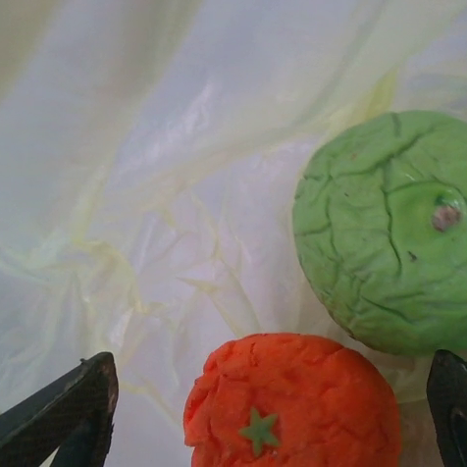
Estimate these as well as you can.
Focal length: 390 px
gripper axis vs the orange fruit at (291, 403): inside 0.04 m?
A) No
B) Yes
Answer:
B
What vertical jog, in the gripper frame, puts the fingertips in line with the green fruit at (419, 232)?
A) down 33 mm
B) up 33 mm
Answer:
B
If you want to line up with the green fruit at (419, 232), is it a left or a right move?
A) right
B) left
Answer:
A
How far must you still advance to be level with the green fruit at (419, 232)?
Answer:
12 mm
